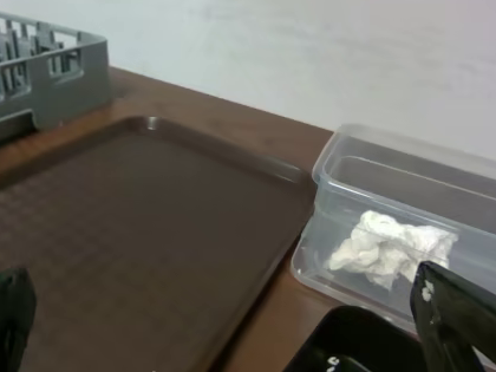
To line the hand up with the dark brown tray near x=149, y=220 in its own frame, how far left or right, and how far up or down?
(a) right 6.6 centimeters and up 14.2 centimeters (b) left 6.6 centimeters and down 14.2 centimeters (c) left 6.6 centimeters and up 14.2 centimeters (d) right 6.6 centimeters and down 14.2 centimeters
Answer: b
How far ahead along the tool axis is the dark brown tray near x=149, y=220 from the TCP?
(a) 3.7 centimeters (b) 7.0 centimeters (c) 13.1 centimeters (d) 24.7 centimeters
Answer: d
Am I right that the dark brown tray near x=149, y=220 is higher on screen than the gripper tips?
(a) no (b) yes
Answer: b
